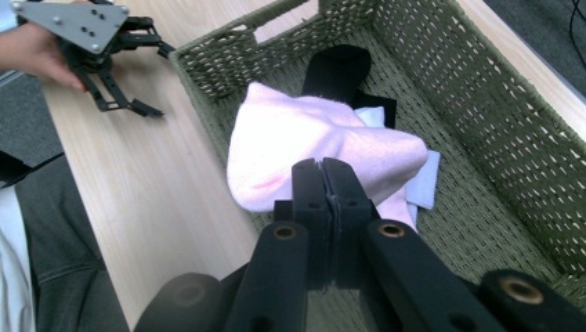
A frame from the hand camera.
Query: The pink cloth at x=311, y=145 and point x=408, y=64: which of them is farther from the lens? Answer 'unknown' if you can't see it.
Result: point x=408, y=64
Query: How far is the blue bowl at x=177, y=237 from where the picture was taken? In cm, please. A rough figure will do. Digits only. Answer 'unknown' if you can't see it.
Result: unknown
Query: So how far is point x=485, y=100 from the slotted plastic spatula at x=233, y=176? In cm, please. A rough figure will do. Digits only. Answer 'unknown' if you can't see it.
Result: unknown
